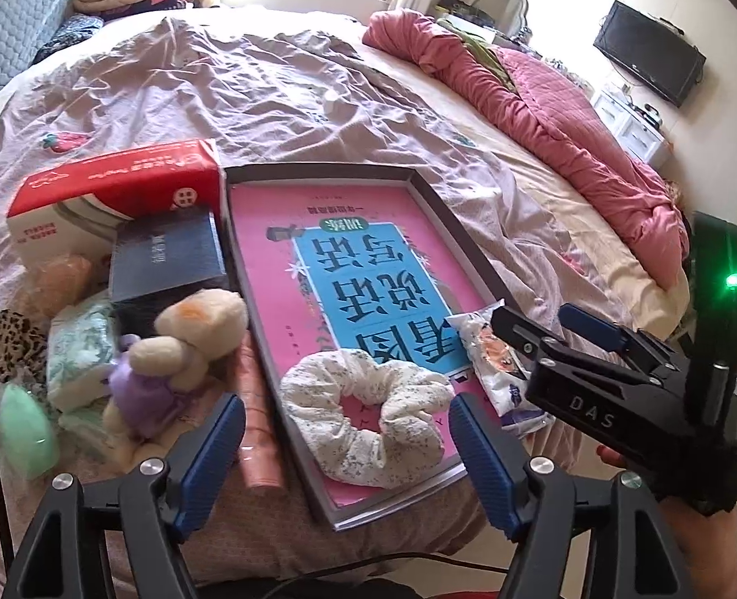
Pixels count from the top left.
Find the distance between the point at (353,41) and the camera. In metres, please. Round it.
It's about 0.96 metres away.
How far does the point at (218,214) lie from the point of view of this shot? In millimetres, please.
Close to 232 millimetres.
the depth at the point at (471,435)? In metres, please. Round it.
It's about 0.10 metres away.
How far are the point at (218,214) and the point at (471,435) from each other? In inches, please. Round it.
Around 9 inches, point to point.
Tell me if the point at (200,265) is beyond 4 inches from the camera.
yes
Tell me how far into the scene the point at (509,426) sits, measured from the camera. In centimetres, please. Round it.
Roughly 21 centimetres from the viewpoint.
